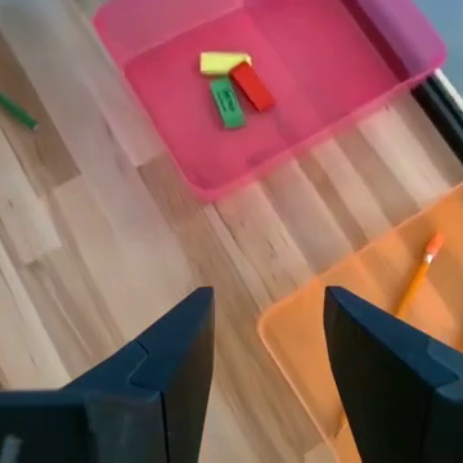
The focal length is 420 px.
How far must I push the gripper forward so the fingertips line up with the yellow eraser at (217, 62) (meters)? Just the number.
0.337
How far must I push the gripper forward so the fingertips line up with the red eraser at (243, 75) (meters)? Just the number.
0.328
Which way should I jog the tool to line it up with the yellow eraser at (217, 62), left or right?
left
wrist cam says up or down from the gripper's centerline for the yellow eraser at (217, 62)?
up
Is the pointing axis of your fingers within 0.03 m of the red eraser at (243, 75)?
No
